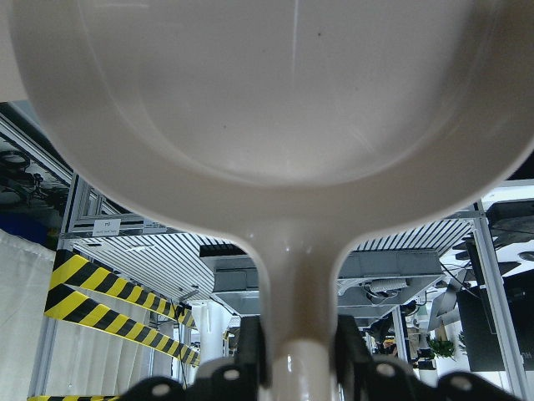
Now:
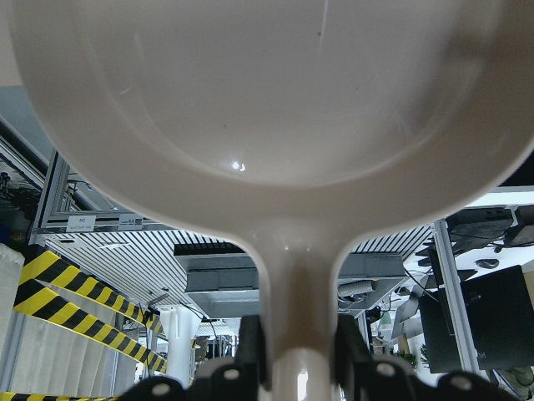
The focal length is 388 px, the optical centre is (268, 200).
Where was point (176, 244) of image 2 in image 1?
[201, 245]
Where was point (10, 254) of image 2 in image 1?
[45, 253]
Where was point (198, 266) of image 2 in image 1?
[224, 266]
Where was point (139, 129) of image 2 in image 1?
[101, 191]
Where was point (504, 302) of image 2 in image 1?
out of view
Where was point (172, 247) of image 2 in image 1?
[198, 248]
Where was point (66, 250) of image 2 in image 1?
[94, 252]
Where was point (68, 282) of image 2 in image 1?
[98, 284]
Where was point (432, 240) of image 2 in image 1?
[471, 235]
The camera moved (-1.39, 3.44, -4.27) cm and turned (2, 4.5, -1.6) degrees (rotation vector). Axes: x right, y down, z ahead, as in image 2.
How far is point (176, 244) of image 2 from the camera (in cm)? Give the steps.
Same point in image 1: (201, 245)
Lens distortion: small
With the camera's turn undone = (201, 245) rotated by (-2, -4.5, 1.6) degrees = (167, 257)
Parallax in y = 257 - 244 = 13 px
Pixels from centre = 257 - 200 = 57 px
Depth = (focal length × move down - pixels from centre × move ahead) / parallax = (388 × 3.44 - 57 × (-4.27)) / 13 = (1334.72 - (-243.39)) / 13 = 1578.11 / 13 = 121.4 cm
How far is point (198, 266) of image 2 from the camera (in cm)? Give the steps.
Same point in image 1: (224, 266)
Lens distortion: small
With the camera's turn undone = (224, 266) rotated by (-2, -4.5, 1.6) degrees = (190, 279)
Parallax in y = 279 - 266 = 13 px
Pixels from centre = 279 - 200 = 79 px
Depth = (focal length × move down - pixels from centre × move ahead) / parallax = (388 × 3.44 - 79 × (-4.27)) / 13 = (1334.72 - (-337.33)) / 13 = 1672.05 / 13 = 128.6 cm
